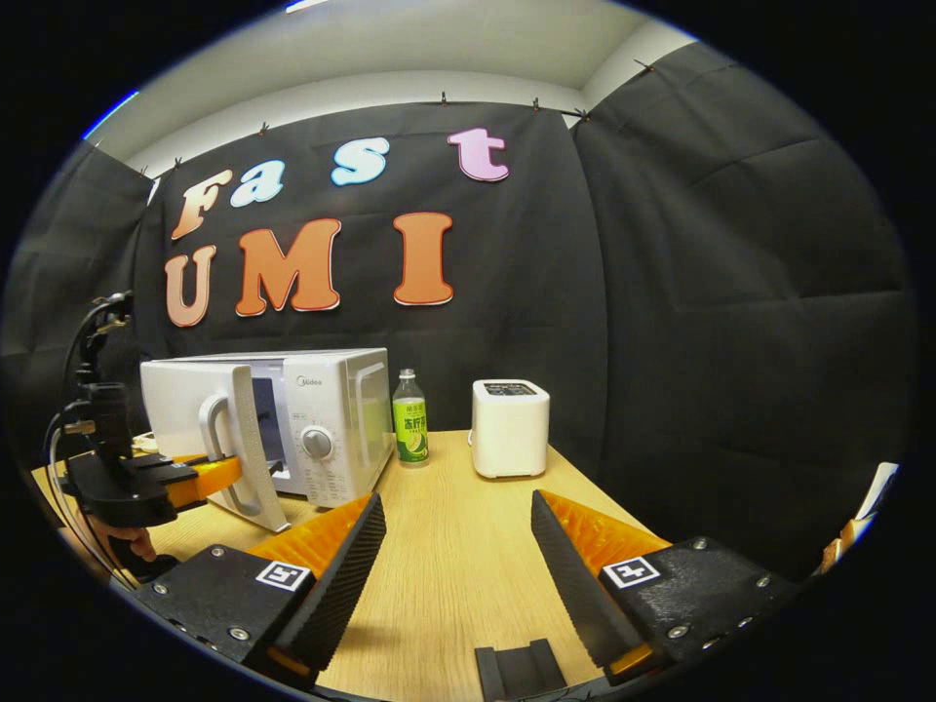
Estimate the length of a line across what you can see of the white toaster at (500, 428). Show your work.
Real span ≈ 12.8 cm
Edge pixels: (472, 427), (548, 430)
Span in pixels = √((548 − 472)² + (430 − 427)²) = 76 px
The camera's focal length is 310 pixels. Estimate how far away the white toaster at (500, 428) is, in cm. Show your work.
Depth = focal length × real span ÷ span in pixels = 310 × 12.8 ÷ 76 = 52.2 cm
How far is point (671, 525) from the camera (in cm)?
56.2
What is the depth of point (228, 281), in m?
0.77
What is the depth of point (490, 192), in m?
0.80
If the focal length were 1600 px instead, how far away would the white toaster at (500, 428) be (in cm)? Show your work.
Depth = focal length × real span ÷ span in pixels = 1600 × 12.8 ÷ 76 = 269.5 cm
